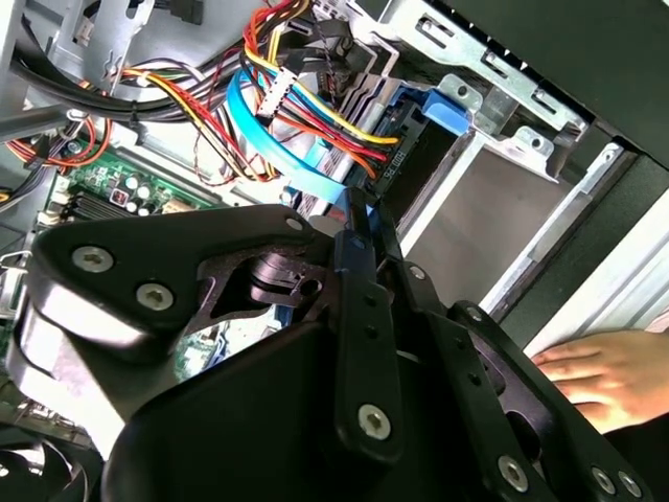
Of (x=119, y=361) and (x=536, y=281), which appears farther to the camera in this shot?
(x=536, y=281)

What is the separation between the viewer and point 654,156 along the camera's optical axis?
14.5cm

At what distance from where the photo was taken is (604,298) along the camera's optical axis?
15.05 inches

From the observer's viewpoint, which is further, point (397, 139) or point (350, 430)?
point (397, 139)

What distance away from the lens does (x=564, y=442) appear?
0.280 feet

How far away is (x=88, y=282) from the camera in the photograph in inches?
2.64

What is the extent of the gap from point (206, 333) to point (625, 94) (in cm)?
31.8

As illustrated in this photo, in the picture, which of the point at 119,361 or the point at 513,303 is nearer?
the point at 119,361

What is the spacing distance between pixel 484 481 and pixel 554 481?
31 mm

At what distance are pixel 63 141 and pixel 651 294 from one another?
1.644 ft

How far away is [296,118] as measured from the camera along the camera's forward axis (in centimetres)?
14.4

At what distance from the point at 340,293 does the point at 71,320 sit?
52 mm

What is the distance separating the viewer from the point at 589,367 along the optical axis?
0.375 meters

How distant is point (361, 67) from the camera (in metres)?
0.242

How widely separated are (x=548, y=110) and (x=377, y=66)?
0.100 m

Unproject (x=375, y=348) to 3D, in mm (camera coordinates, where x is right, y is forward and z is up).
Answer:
(8, 81, -20)

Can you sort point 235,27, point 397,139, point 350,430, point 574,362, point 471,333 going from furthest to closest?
point 574,362 → point 235,27 → point 397,139 → point 471,333 → point 350,430

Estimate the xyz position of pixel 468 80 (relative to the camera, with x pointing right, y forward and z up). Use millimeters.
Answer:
(51, 155, 64)

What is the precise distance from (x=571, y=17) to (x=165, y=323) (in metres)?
0.143

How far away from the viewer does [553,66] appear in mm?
131

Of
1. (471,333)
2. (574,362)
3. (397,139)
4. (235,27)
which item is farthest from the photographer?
(574,362)

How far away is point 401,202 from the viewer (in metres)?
0.167

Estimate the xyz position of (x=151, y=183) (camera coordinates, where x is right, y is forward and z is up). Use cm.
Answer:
(-12.9, 29.3, 4.7)
